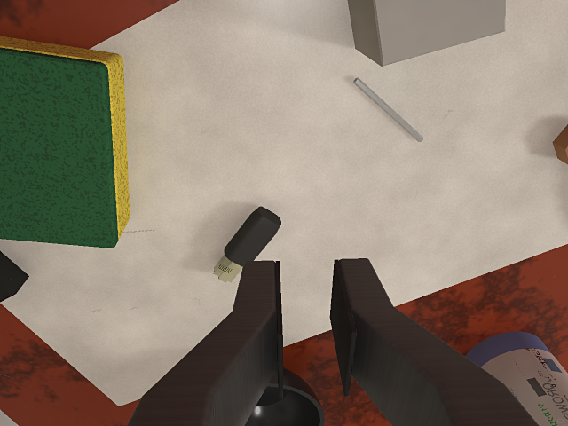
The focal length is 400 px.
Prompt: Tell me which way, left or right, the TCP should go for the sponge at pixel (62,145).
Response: Left

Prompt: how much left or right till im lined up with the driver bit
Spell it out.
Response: Five centimetres right

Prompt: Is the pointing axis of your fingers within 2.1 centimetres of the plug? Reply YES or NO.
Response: NO

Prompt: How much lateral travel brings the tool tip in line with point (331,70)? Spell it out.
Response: Two centimetres right

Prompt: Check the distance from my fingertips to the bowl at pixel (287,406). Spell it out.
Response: Twenty-one centimetres

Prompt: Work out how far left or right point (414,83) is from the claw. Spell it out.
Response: Six centimetres right

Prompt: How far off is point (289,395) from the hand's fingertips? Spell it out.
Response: Twenty centimetres

